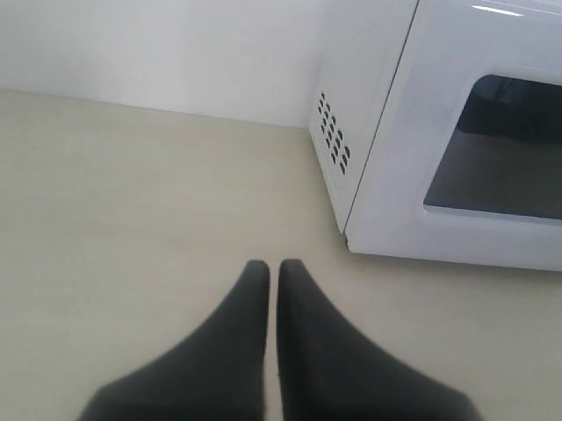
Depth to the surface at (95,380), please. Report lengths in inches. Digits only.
11.2
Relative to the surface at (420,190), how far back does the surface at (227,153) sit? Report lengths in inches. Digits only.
8.3
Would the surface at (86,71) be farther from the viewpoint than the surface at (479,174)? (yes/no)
yes
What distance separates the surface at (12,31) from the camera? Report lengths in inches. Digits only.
22.3
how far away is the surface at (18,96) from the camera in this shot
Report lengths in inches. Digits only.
24.9
